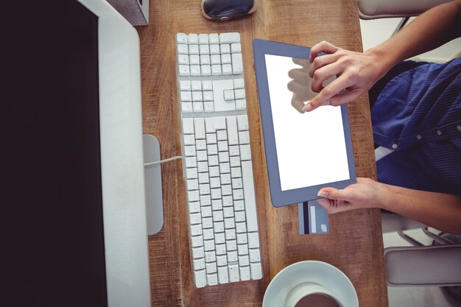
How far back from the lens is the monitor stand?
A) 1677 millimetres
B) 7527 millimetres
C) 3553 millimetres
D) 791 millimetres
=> D
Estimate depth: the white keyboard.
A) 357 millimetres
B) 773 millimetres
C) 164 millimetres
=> B
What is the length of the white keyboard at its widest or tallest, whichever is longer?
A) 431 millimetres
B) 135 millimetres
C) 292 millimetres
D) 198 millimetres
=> A
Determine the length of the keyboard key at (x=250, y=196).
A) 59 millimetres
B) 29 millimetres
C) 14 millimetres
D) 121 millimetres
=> D
